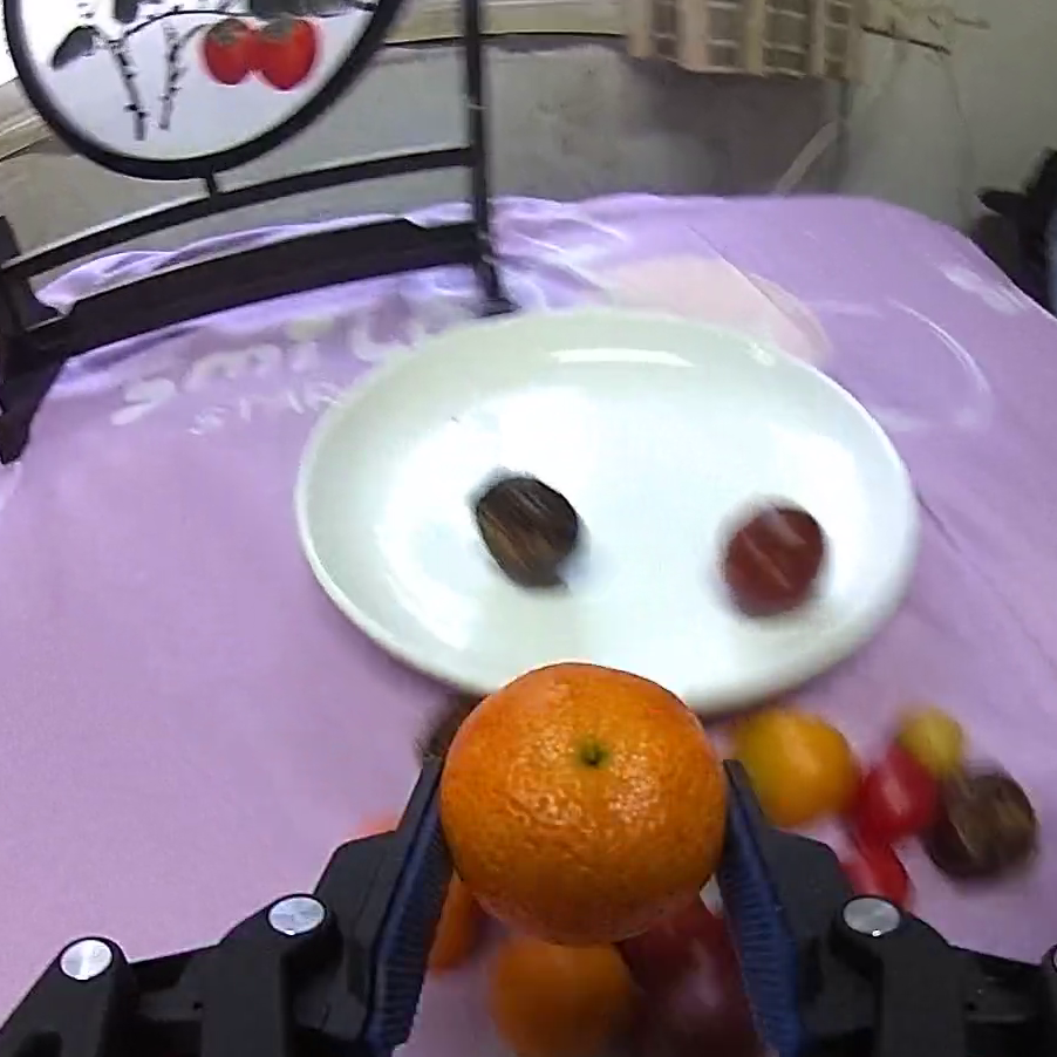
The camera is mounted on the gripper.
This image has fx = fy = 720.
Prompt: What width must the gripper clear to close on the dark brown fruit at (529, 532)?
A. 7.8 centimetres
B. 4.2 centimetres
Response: B.

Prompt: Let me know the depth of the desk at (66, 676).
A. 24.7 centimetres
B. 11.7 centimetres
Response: A.

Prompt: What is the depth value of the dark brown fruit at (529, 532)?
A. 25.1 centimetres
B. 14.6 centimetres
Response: A.

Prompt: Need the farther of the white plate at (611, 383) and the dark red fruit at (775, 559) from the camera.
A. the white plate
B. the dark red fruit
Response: A.

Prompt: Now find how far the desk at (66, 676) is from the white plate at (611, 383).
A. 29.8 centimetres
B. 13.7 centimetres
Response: A.

